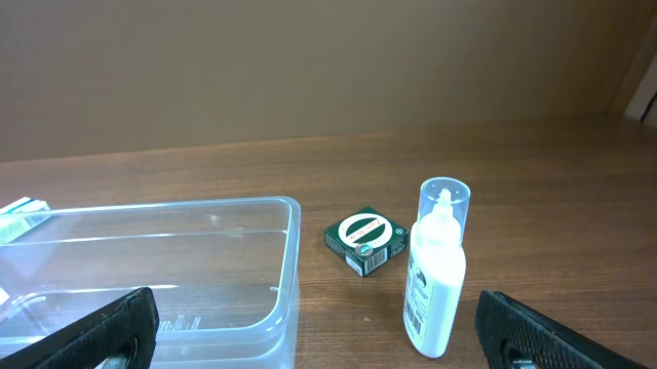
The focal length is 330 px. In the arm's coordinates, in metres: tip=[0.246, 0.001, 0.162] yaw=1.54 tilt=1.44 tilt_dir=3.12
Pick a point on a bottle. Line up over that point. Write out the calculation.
Bottle: at (436, 255)
Going straight down, the gripper lands: below the image
Gap right in the image ~ 0.066 m
Gap up in the image ~ 0.094 m
Image right, in the arm's axes = (cos(yaw), sin(yaw)) = (cos(1.54), sin(1.54)) = (0.031, 1.000)
Image up, in the arm's axes = (-sin(yaw), cos(yaw)) = (-1.000, 0.031)
Move = gap right * image right + gap up * image up = 0.066 * (0.031, 1.000) + 0.094 * (-1.000, 0.031) = (-0.092, 0.069) m
Target = tip + move = (0.246, 0.001) + (-0.092, 0.069) = (0.154, 0.070) m
Length of the move = sqrt((-0.092)**2 + 0.069**2) = 0.115 m
Already lined up (within 0.02 m)? 0.115 >= 0.02, so no
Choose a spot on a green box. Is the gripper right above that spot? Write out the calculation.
Green box: at (365, 237)
Going straight down, the gripper lands: below the image
Gap right in the image ~ 0.030 m
Gap up in the image ~ 0.198 m
Image right, in the arm's axes = (cos(yaw), sin(yaw)) = (cos(1.54), sin(1.54)) = (0.031, 1.000)
Image up, in the arm's axes = (-sin(yaw), cos(yaw)) = (-1.000, 0.031)
Move = gap right * image right + gap up * image up = 0.030 * (0.031, 1.000) + 0.198 * (-1.000, 0.031) = (-0.197, 0.036) m
Target = tip + move = (0.246, 0.001) + (-0.197, 0.036) = (0.049, 0.037) m
Length of the move = sqrt((-0.197)**2 + 0.036**2) = 0.200 m
Lined up (within 0.02 m)? 0.200 >= 0.02, so no
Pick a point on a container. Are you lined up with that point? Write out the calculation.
Container: at (206, 250)
Going straight down, the gripper lands: below the image
Gap right in the image ~ -0.150 m
Gap up in the image ~ 0.219 m
Image right, in the arm's axes = (cos(yaw), sin(yaw)) = (cos(1.54), sin(1.54)) = (0.031, 1.000)
Image up, in the arm's axes = (-sin(yaw), cos(yaw)) = (-1.000, 0.031)
Move = gap right * image right + gap up * image up = -0.150 * (0.031, 1.000) + 0.219 * (-1.000, 0.031) = (-0.224, -0.143) m
Target = tip + move = (0.246, 0.001) + (-0.224, -0.143) = (0.022, -0.142) m
Length of the move = sqrt((-0.224)**2 + (-0.143)**2) = 0.266 m
Lined up (within 0.02 m)? 0.266 >= 0.02, so no
